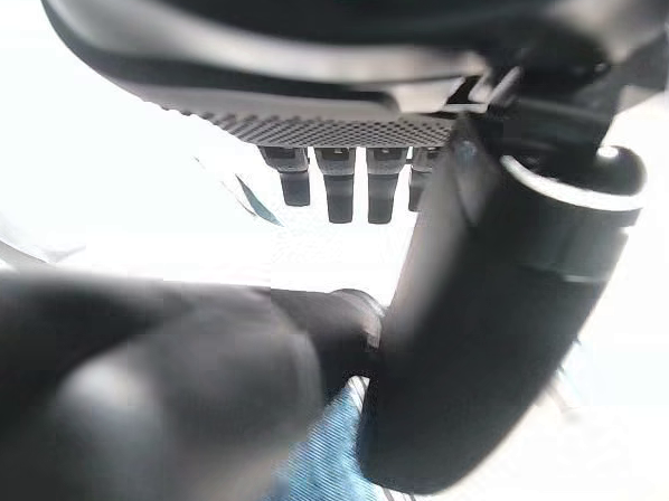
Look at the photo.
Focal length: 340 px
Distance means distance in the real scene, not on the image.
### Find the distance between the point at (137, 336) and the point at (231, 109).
~5.0 centimeters

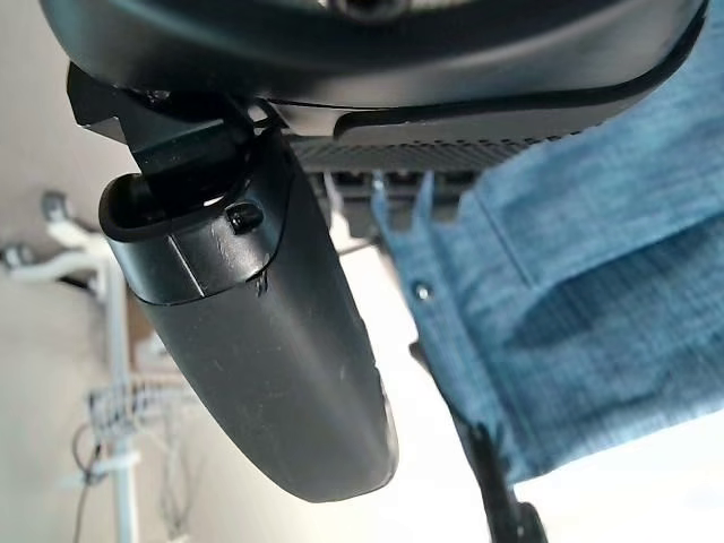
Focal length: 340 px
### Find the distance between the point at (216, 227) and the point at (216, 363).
~3.5 centimeters

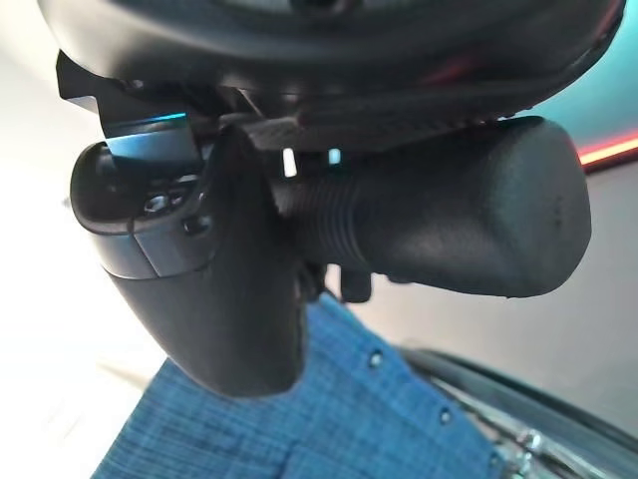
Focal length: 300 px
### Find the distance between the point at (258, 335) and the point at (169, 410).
~7.6 centimeters

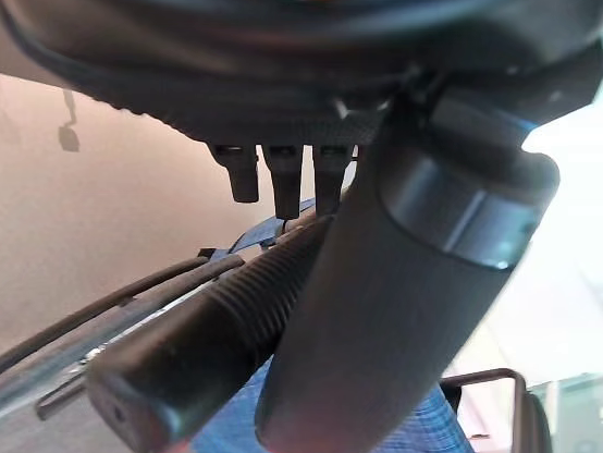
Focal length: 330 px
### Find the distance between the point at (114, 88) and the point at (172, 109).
~1.0 centimeters

